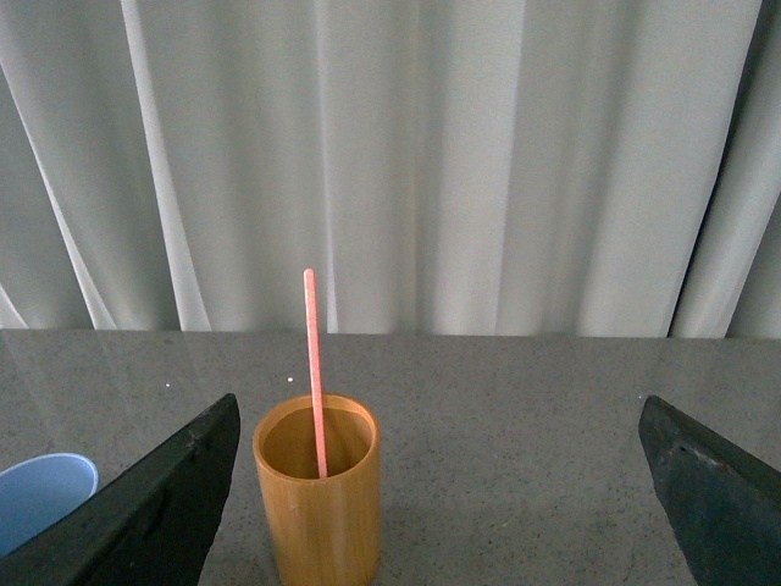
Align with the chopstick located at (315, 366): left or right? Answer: That's left.
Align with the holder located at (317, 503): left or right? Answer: That's left.
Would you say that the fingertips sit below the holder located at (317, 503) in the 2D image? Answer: No.
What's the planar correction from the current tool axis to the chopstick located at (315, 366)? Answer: Shift 6.0 cm to the left and 13.6 cm down.
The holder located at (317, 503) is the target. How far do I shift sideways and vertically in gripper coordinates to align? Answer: The in-plane displacement from the gripper axis to the holder located at (317, 503) amounts to 5.1 cm to the left and 17.8 cm down.
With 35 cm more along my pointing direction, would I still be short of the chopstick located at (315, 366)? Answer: no
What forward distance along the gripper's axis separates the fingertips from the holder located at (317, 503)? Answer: The holder located at (317, 503) is 11.1 cm ahead.
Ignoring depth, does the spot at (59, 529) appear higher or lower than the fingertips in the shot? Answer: The spot at (59, 529) is lower in the shot.
